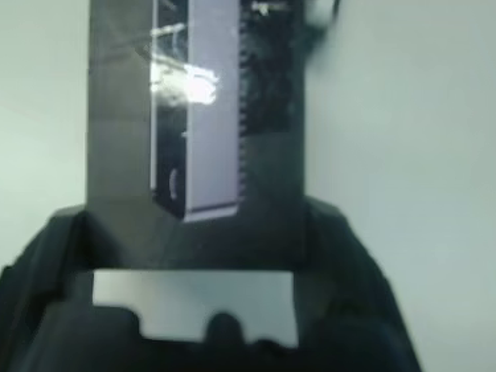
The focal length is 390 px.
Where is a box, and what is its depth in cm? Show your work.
Pixel: (196, 139)
Opposite edges: (90, 95), (303, 95)
Size in pixels = 303 - 90 = 213 px
Actual size ≈ 5.3 cm
Depth = focal length · actual size / size in pixels = 390 · 5.3 / 213 = 9.7 cm
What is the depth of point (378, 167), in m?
0.175
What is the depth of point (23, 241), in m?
0.146
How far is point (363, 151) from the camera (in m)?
0.175
